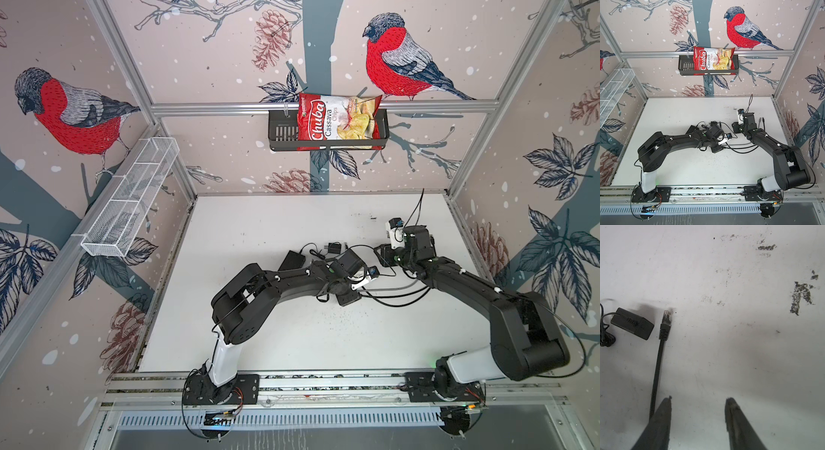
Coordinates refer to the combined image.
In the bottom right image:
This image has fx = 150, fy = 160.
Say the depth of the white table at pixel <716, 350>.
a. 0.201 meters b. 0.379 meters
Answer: a
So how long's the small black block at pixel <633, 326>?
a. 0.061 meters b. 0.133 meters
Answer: a
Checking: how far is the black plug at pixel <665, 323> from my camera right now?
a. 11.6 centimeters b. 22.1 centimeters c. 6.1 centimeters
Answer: b
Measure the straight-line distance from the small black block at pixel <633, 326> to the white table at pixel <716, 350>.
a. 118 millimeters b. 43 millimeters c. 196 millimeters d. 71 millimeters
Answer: a
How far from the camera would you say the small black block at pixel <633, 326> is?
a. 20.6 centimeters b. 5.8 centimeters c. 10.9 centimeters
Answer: a
